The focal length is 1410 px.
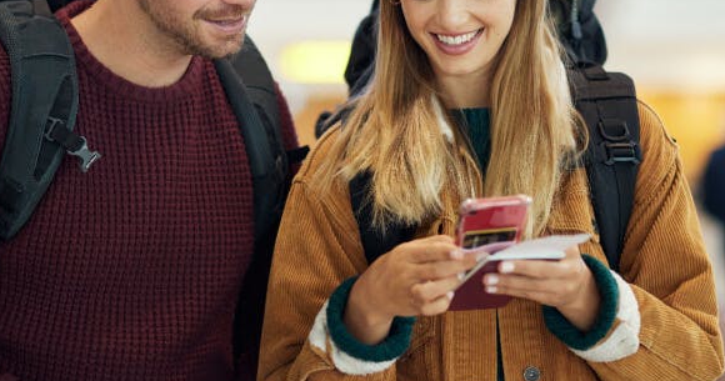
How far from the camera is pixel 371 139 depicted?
208 centimetres

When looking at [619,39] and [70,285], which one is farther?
[619,39]

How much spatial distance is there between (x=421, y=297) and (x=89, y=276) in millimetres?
570

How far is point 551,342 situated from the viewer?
204cm

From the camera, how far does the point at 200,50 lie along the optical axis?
6.87ft

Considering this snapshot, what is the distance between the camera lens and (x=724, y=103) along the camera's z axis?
3030 centimetres

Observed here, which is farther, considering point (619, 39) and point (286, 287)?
point (619, 39)

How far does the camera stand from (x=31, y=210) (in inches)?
80.8

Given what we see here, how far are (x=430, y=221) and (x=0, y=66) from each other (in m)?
0.67

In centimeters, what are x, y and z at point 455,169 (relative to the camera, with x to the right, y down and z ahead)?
(14, -3, 209)

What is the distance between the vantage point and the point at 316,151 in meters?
2.15

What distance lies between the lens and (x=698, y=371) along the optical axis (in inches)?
78.9

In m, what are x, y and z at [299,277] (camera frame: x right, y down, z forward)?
(-0.09, 0.13, 2.03)

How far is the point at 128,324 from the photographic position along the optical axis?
82.9 inches

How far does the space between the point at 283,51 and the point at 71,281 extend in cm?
2317

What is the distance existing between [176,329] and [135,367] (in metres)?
0.08

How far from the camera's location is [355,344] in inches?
74.5

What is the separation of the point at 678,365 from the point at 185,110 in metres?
0.84

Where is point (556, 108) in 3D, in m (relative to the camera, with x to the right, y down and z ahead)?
(0.29, -0.12, 2.07)

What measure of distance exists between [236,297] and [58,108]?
0.41 m
